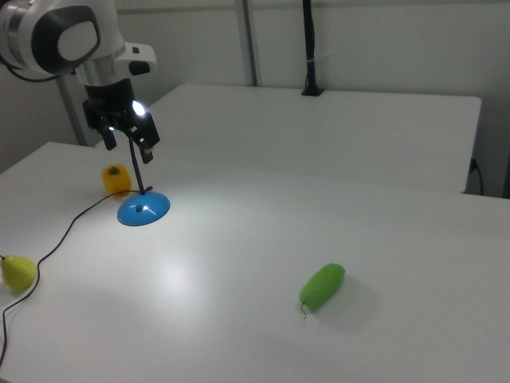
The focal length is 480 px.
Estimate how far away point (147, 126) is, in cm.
84.3
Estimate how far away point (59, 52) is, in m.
0.651
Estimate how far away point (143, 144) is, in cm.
86.1
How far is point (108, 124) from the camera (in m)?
0.874
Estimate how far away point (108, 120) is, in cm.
85.8
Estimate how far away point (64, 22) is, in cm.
64.8
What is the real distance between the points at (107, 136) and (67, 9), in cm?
29.5
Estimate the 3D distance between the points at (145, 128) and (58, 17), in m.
0.234
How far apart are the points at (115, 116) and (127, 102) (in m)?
0.044
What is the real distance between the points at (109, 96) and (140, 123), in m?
0.065
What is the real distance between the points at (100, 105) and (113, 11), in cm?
15.5
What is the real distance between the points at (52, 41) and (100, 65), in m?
0.114
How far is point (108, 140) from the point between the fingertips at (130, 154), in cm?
5.0
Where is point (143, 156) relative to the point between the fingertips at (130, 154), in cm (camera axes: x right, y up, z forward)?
3.5, -0.7, -3.9
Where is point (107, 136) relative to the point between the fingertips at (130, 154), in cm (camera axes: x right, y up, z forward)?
-4.2, 3.4, -0.5
